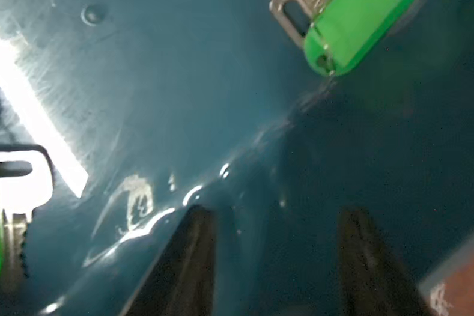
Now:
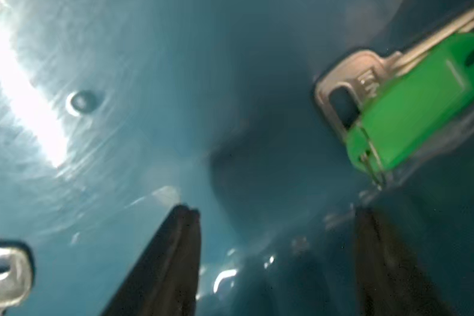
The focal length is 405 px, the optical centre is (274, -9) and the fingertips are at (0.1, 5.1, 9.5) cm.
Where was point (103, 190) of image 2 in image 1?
[113, 94]
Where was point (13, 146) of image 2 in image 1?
[43, 56]
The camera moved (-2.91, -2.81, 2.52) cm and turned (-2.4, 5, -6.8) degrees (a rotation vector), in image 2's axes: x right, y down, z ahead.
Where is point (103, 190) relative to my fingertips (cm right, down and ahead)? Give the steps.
In image 1: (113, 94)
Lens distortion: small
Corrected for the turn = (113, 94) rotated by (2.4, -5, 6.8) degrees = (62, 58)
Shift in y = 58 - 190 = -132 px
Pixels from centre = 58 - (-9) = 67 px
Depth = (focal length * move down - pixels from centre * move ahead) / shift = (405 * (-2.81) - 67 * 2.52) / (-132) = (-1138.05 - 168.84) / (-132) = -1306.89 / (-132) = 9.9 cm
Right of the camera: about -4.2 cm
Down from the camera: about 4.5 cm
Offset = (right, down, depth) - fingertips = (-4.2, 4.5, 9.9) - (0.1, 5.1, 9.5) = (-4.3, -0.6, 0.4) cm
If I closed now, would that point be between the fingertips? maybe
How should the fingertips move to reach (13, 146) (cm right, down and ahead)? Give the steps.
In image 1: (43, 56)
Lens distortion: small
Corrected for the turn = (43, 56) rotated by (2.4, -5, 6.8) degrees = (-11, 11)
Shift in y = 11 - 146 = -135 px
Pixels from centre = 11 - (-9) = 20 px
Depth = (focal length * move down - pixels from centre * move ahead) / shift = (405 * (-2.81) - 20 * 2.52) / (-135) = (-1138.05 - 50.4) / (-135) = -1188.45 / (-135) = 8.8 cm
Right of the camera: about -5.7 cm
Down from the camera: about 3.1 cm
Offset = (right, down, depth) - fingertips = (-5.7, 3.1, 8.8) - (0.1, 5.1, 9.5) = (-5.8, -2.0, -0.7) cm
If I closed now, would that point be between the fingertips? no
